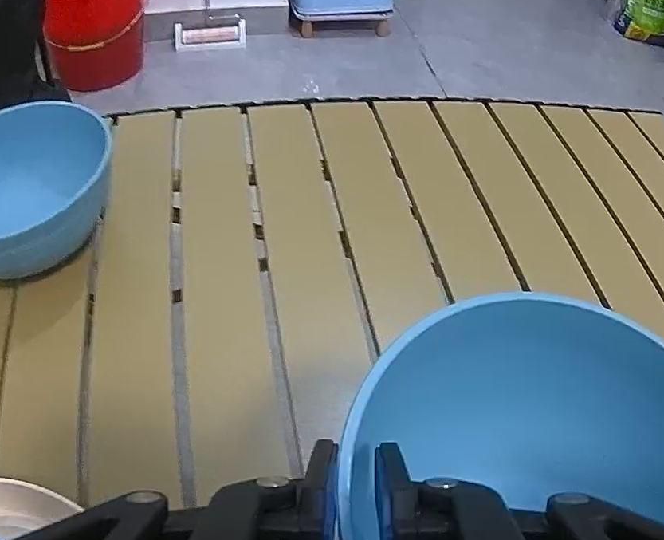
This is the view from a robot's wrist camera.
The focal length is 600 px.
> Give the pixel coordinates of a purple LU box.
I don't see a purple LU box.
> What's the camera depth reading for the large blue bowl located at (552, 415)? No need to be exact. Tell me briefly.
20 cm, roughly.
